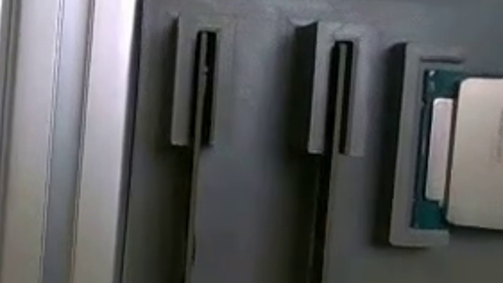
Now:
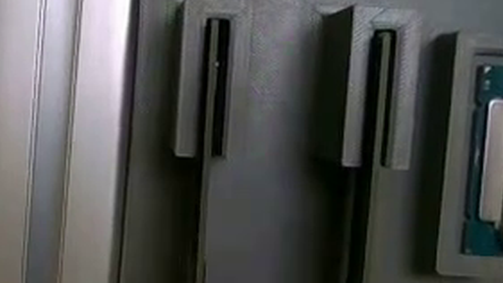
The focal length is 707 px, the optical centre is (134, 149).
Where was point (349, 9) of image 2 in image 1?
[315, 24]
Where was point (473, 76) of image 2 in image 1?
[420, 79]
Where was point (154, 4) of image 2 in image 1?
[154, 19]
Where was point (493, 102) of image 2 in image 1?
[436, 101]
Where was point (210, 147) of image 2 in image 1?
[199, 138]
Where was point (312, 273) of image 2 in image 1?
[287, 245]
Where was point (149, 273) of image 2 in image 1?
[150, 245]
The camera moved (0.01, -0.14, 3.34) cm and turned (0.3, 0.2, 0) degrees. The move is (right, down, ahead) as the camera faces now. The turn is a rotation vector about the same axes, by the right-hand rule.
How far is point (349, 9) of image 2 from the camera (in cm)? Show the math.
Match in image 1: (315, 24)
Lens distortion: small
With the camera's turn undone = (315, 24) rotated by (-0.3, -0.2, 0) degrees = (312, 28)
Shift in x = 312 - 349 = -37 px
Pixels from centre = 312 - 134 = 178 px
Depth = (focal length * move right - pixels from centre * move ahead) / shift = (707 * 0.01 - 178 * 3.34) / (-37) = (7.07 - 594.52) / (-37) = -587.45 / (-37) = 15.9 cm
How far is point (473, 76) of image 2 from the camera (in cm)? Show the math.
Match in image 1: (420, 79)
Lens distortion: small
With the camera's turn undone = (420, 79) rotated by (-0.3, -0.2, 0) degrees = (417, 83)
Shift in x = 417 - 473 = -56 px
Pixels from centre = 417 - 134 = 283 px
Depth = (focal length * move right - pixels from centre * move ahead) / shift = (707 * 0.01 - 283 * 3.34) / (-56) = (7.07 - 945.22) / (-56) = -938.15 / (-56) = 16.8 cm
